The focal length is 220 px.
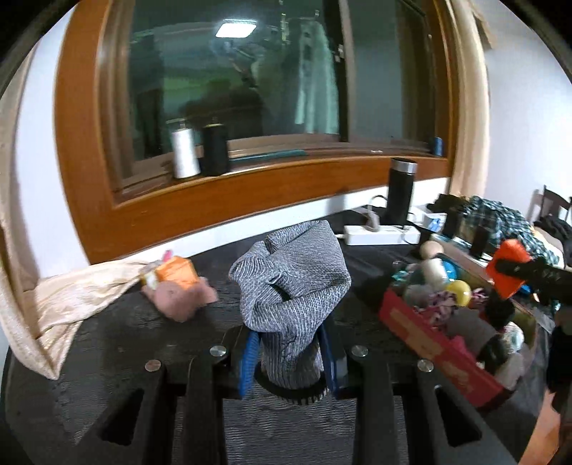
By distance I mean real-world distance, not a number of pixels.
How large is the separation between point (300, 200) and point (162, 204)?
340mm

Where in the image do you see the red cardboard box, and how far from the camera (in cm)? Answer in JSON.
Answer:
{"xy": [440, 349], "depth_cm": 19.6}

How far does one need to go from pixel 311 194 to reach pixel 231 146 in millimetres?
253

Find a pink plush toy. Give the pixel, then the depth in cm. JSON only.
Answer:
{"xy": [179, 295], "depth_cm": 28.6}

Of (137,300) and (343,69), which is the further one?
(343,69)

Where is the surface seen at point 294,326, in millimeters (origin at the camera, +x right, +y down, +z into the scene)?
(2, 33, 93)

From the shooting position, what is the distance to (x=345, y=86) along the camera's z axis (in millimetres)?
572

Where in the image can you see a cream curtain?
[68, 304]

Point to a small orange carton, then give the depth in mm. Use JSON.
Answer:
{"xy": [177, 274], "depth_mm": 327}

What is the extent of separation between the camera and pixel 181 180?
405 millimetres

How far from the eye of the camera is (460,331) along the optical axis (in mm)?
207

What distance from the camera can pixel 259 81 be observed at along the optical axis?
1.986 feet

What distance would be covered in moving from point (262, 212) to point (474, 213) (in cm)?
61.5

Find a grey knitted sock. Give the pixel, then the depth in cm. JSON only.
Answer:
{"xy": [291, 286], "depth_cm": 11.0}

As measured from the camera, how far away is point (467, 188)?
3.083 feet

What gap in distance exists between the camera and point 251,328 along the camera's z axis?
0.304 feet

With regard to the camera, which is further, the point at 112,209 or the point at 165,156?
the point at 165,156

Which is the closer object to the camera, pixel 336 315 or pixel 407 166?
pixel 336 315

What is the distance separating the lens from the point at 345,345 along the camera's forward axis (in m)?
0.080

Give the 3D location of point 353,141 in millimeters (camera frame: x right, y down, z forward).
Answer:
(226, -385, 682)

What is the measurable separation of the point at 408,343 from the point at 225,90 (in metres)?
0.790

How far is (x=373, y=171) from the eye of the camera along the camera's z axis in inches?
26.04
